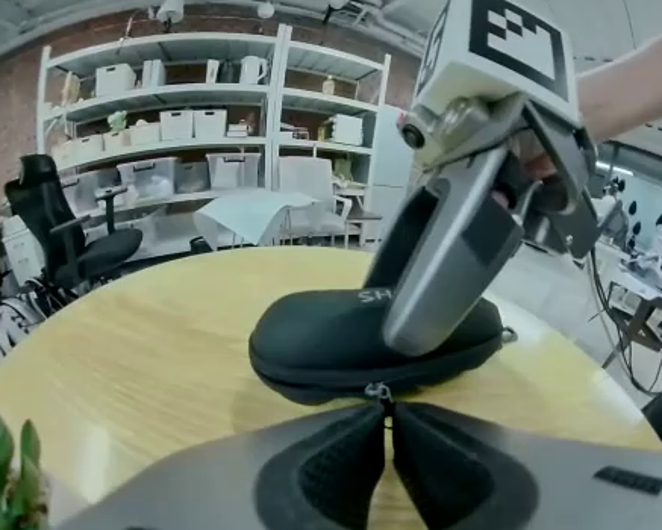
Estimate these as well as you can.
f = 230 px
(1) Find the depth of the spot at [212, 137].
Solution: 1.672 metres
(2) is the camera less than 3 metres away from the spot at [241, 174]
Solution: yes
(3) how far between the spot at [421, 271] and the spot at [212, 137]
Solution: 2.113 metres
(4) How far is the spot at [385, 267] from where the picture was taken?
Solution: 0.162 metres
(5) From the camera, how far is the spot at [421, 271]?
Solution: 0.087 metres
